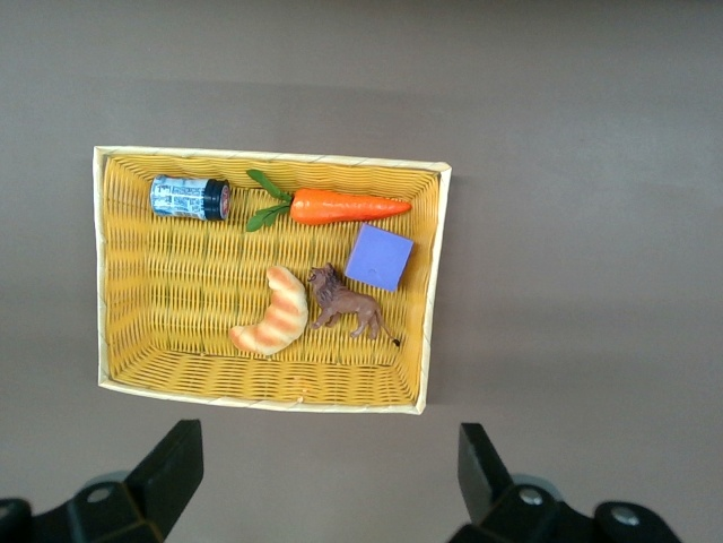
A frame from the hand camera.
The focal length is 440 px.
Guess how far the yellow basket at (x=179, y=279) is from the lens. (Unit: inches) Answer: 21.9 inches
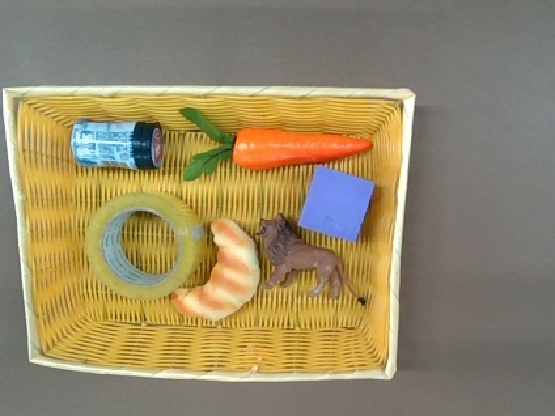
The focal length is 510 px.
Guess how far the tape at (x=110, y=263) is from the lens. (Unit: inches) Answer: 20.7 inches
